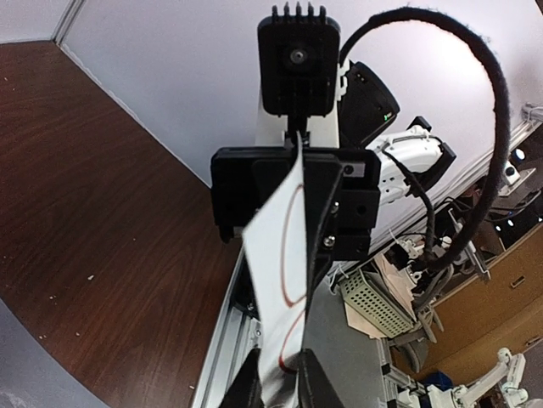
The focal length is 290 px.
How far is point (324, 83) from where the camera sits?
119 mm

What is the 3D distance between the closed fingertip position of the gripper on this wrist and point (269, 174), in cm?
8.4

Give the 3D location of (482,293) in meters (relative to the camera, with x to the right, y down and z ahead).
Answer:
(1.862, 0.740, 2.094)

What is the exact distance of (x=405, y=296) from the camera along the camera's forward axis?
0.789m

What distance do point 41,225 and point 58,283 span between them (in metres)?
0.080

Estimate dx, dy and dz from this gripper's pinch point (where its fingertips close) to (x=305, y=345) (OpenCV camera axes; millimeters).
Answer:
(51, 202, 417)

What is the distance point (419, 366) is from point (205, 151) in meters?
1.964

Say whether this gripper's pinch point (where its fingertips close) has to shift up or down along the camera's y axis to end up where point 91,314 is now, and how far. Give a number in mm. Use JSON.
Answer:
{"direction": "down", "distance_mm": 63}

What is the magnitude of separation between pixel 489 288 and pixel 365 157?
275.3 centimetres

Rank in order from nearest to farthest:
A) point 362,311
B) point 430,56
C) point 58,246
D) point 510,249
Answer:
point 58,246 < point 430,56 < point 362,311 < point 510,249

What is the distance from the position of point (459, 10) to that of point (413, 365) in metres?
2.010

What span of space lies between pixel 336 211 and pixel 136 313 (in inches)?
11.63

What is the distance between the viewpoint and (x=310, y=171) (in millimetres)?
138

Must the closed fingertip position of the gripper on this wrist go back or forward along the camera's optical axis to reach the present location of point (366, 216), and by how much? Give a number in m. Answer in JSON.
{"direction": "forward", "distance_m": 0.076}

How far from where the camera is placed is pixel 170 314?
35.0 centimetres

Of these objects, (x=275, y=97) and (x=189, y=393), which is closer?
(x=275, y=97)

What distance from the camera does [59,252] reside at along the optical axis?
275 millimetres

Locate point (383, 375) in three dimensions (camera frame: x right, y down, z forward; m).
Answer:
(0.278, 0.430, 0.641)

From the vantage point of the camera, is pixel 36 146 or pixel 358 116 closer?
pixel 358 116

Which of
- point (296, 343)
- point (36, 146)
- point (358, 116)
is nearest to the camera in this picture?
point (296, 343)

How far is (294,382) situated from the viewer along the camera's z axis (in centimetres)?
8.6

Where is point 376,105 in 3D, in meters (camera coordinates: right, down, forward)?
(0.078, -0.085, 0.210)

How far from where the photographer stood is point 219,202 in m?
0.173

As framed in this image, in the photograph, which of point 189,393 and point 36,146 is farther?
point 36,146

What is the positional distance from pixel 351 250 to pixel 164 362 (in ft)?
0.895

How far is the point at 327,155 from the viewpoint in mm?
153

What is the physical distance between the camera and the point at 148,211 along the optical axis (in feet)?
1.448
